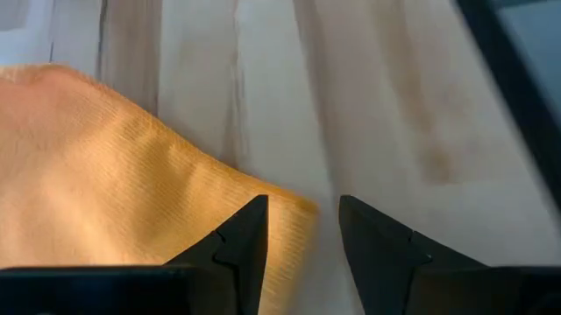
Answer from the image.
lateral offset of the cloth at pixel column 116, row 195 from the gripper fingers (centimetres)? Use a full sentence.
Measured sideways from the fingers, the position of the cloth at pixel column 116, row 195 is 9.4 centimetres to the left.

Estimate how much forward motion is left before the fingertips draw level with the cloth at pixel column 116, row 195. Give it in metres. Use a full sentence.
Along where the gripper points, the separation between its tips and the cloth at pixel column 116, row 195 is 0.031 metres.

